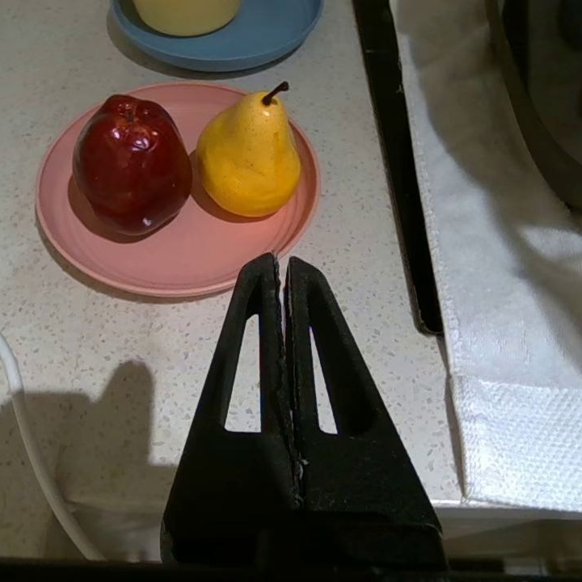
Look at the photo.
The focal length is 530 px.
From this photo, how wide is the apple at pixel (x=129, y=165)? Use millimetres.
71 millimetres
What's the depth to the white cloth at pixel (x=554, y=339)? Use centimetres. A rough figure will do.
31 centimetres
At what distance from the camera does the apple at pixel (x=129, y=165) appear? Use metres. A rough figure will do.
0.30 metres
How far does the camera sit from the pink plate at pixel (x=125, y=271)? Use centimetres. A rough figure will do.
34 centimetres
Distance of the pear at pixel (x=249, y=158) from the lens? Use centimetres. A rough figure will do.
32 centimetres
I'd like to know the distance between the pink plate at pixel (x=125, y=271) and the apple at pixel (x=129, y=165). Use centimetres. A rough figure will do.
7 centimetres
